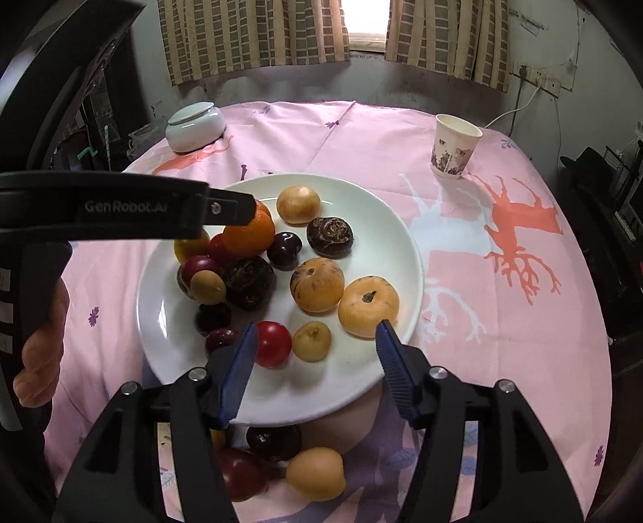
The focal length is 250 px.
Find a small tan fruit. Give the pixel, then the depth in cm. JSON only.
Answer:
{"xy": [312, 341], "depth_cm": 16.3}

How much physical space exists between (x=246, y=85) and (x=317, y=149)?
929mm

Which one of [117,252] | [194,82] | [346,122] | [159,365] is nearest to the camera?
[159,365]

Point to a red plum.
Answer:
(241, 475)

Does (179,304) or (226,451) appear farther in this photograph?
(179,304)

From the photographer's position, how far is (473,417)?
0.061 metres

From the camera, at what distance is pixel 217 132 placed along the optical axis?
1.460ft

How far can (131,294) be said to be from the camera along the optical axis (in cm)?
22.3

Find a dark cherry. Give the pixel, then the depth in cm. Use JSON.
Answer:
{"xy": [273, 441], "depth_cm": 12.2}

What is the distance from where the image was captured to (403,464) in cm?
12.0

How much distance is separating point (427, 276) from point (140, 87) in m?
1.824

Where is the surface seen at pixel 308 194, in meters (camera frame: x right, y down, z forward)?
(-0.010, -0.069, 0.245)

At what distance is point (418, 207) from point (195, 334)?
0.274 meters

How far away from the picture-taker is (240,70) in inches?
34.26

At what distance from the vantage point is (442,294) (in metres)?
0.200

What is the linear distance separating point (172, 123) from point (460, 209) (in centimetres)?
54.8

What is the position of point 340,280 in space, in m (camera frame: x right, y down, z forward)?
(0.016, 0.012, 0.178)

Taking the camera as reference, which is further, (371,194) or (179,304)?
(371,194)

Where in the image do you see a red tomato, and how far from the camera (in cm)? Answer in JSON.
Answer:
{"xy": [273, 344], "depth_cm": 15.6}

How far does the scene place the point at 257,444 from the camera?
0.122 m

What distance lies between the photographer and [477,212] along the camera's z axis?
0.851ft
